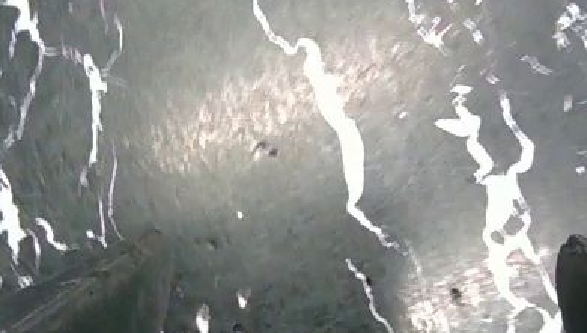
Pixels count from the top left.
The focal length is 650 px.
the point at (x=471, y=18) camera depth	19.9 cm
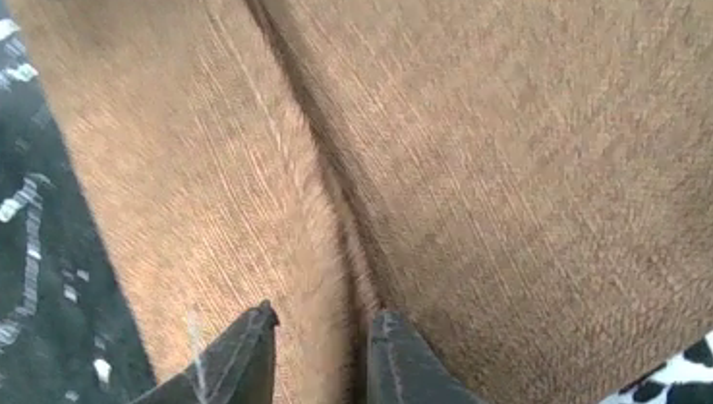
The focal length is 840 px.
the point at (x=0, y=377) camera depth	27.1 cm
